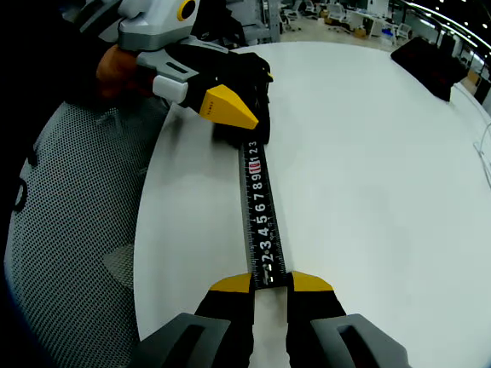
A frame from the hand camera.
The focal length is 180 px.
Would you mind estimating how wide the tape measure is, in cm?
2.3
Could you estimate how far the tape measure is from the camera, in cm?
11.2
